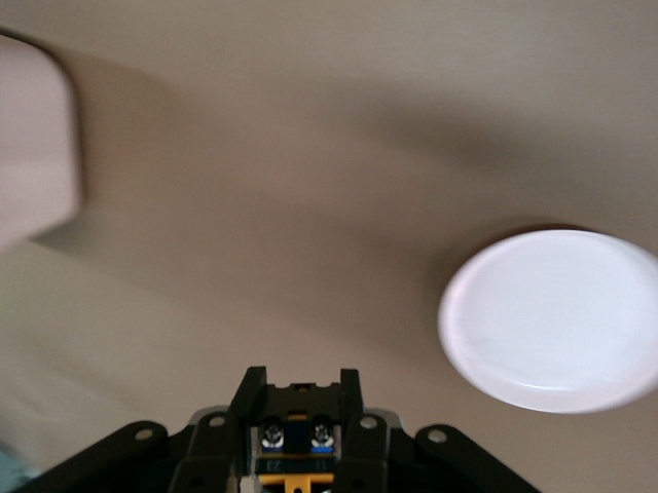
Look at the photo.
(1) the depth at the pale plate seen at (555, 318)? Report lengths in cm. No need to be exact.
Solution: 35 cm
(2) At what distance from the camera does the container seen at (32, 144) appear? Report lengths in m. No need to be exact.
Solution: 0.38 m
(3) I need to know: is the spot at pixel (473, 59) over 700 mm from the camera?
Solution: No
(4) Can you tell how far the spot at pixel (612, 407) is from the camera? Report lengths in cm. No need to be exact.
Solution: 36 cm
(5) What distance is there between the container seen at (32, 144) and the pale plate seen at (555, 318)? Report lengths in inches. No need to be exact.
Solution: 20 in
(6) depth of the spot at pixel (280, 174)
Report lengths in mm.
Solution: 381 mm
